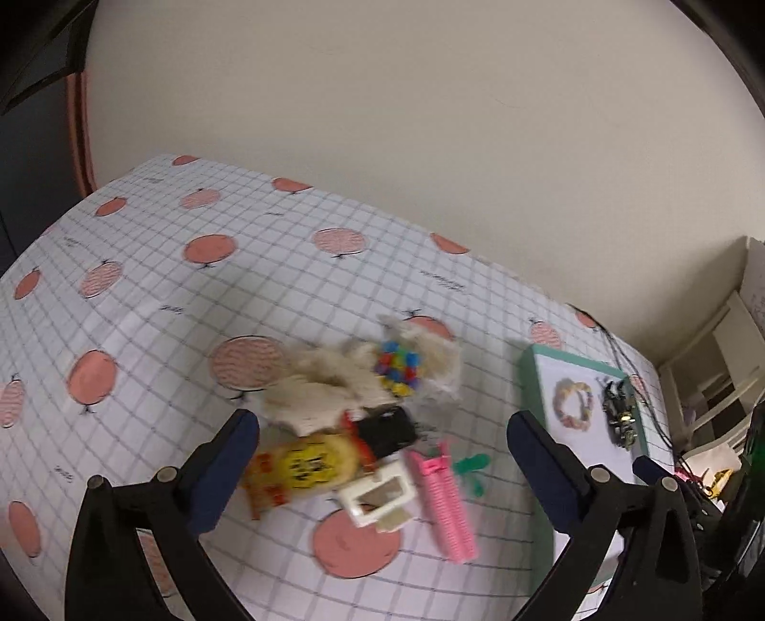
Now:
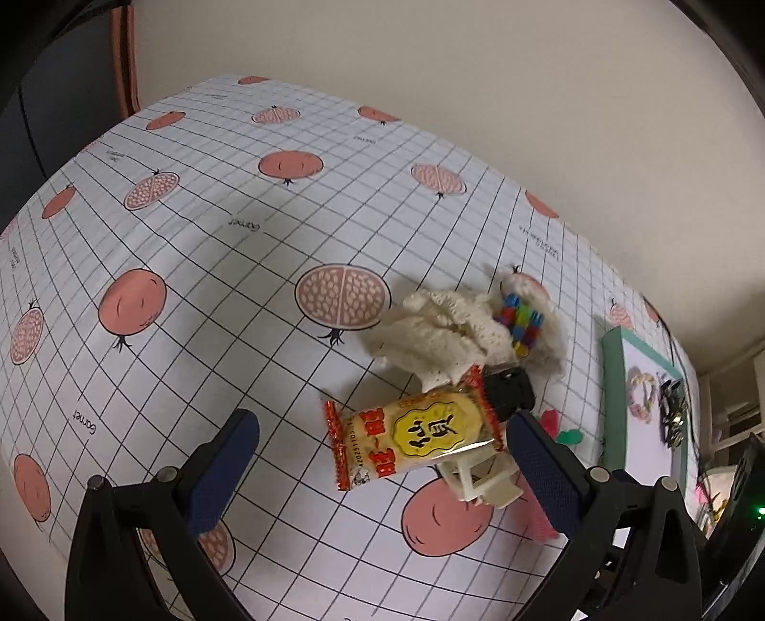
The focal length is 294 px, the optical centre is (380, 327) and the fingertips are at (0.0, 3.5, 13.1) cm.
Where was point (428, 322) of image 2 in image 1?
[307, 378]
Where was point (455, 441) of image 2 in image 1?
[330, 475]
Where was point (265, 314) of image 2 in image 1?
[188, 384]
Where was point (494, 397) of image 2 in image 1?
[372, 435]
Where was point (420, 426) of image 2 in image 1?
[299, 463]
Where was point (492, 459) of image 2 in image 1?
[378, 489]
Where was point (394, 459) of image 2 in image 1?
[284, 491]
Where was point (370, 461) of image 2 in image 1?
[267, 493]
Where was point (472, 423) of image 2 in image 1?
[344, 459]
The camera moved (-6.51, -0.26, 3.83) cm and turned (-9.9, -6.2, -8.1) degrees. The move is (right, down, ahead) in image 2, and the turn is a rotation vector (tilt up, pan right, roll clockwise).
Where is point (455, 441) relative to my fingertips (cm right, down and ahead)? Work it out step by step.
Match in image 1: (330, 475)
Lens distortion: too large to triangulate
Depth by eye ≈ 15.1 cm
Right of the camera ≈ 4.2 cm
Down from the camera ≈ 6.4 cm
From the fingertips = (right, down, depth) - fingertips = (4.2, 6.4, 15.1) - (0.0, 3.5, 13.1) = (4.2, 2.9, 2.0) cm
Between the fingers? no
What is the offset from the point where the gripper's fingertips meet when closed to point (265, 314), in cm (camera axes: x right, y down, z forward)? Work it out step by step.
Match in image 1: (188, 384)
Lens distortion: too large to triangulate
Depth by eye ≈ 19.9 cm
Right of the camera ≈ -8.2 cm
Down from the camera ≈ -0.9 cm
From the fingertips = (right, down, depth) - fingertips = (-8.2, -0.9, 19.9) - (0.0, 3.5, 13.1) = (-8.2, -4.4, 6.8) cm
Between the fingers? no
